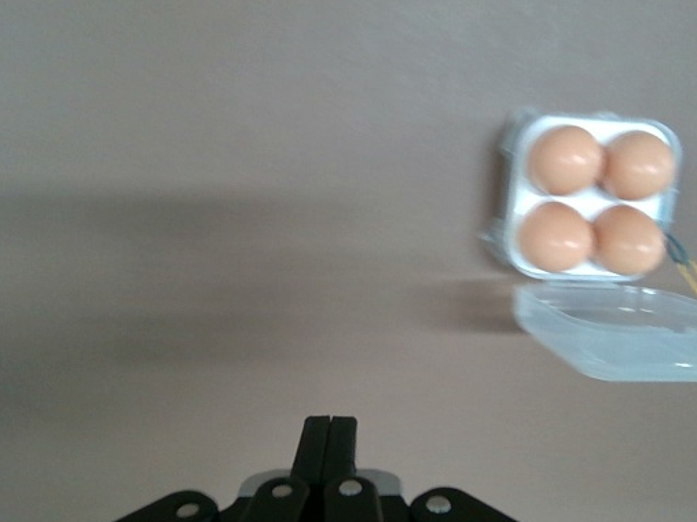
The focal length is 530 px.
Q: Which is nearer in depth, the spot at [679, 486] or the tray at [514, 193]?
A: The tray at [514, 193].
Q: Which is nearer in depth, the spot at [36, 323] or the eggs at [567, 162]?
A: The eggs at [567, 162].
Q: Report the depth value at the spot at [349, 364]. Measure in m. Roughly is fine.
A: 0.37 meters.
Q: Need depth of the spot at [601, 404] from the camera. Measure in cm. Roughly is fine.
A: 39 centimeters.
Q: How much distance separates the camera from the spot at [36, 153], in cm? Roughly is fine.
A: 32 centimeters.
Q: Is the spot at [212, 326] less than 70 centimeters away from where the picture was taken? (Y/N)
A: Y.
